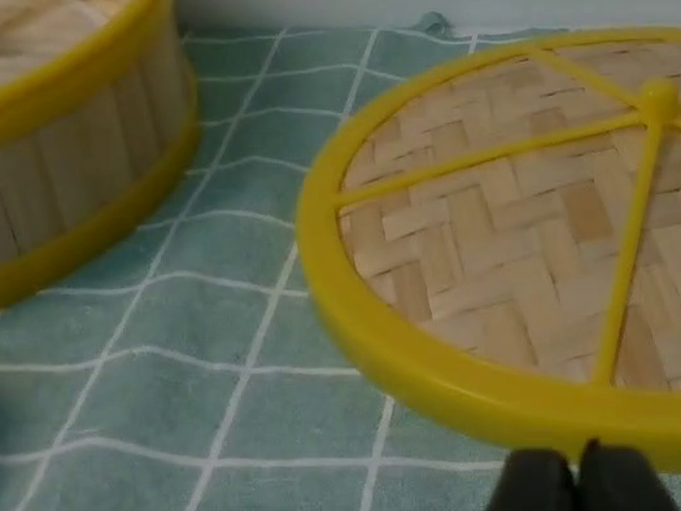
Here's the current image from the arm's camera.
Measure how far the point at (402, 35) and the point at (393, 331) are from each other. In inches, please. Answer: About 9.5 inches.
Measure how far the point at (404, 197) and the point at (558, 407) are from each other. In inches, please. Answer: About 4.6 inches.
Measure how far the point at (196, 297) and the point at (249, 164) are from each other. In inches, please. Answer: About 3.4 inches.
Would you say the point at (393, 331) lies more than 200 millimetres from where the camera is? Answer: Yes
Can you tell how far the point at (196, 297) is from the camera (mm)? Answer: Looks like 418 millimetres.
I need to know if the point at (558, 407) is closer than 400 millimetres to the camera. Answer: Yes
